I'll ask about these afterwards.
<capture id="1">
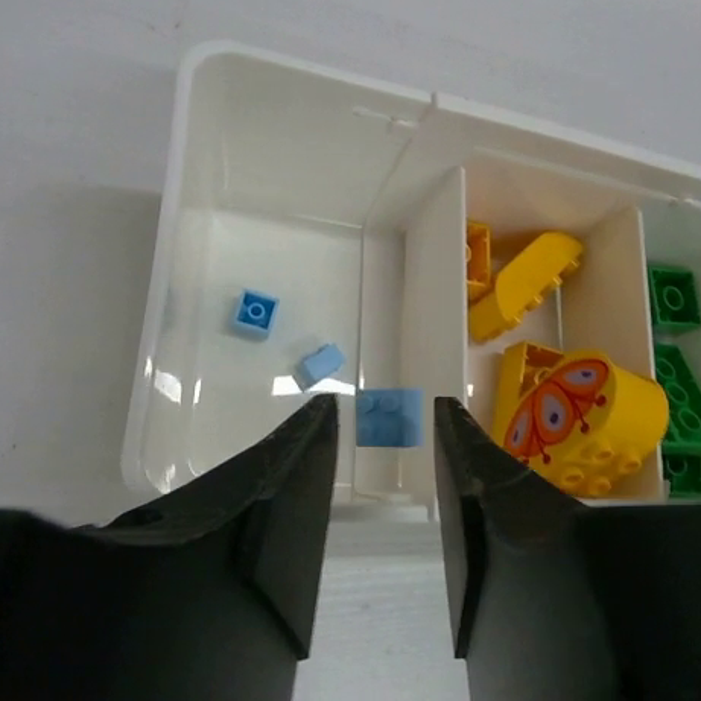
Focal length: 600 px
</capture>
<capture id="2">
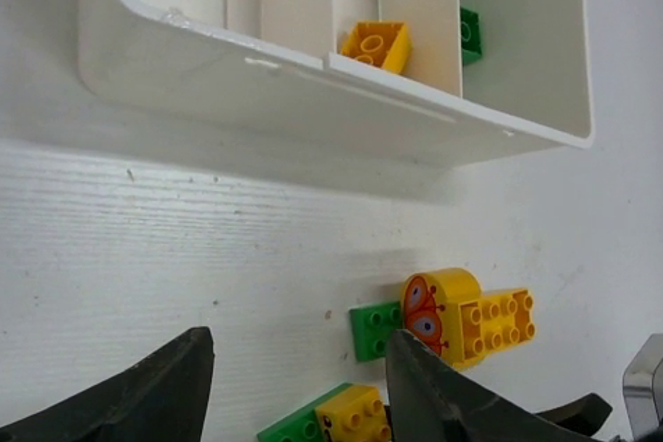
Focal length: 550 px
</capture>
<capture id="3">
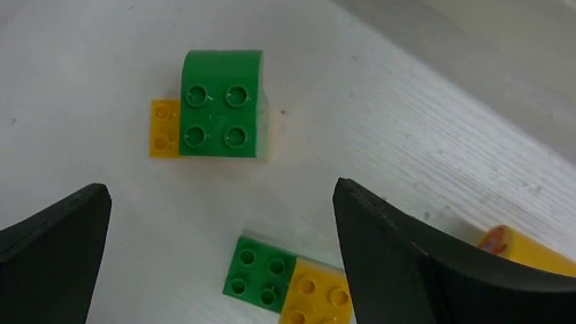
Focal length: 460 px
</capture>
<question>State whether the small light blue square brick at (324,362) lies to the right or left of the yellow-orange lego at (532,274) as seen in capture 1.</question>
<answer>Left.</answer>
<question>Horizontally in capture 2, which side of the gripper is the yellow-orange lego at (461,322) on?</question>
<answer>Right.</answer>
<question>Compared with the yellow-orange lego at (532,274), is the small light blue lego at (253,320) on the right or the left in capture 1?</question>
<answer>Left.</answer>
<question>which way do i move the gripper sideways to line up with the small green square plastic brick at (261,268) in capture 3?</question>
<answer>Right.</answer>
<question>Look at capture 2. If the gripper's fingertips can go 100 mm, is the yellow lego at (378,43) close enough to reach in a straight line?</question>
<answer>No.</answer>
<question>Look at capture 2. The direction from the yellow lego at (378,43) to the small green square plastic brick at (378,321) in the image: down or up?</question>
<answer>Down.</answer>
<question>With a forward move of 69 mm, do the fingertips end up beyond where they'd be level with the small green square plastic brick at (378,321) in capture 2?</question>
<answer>No.</answer>
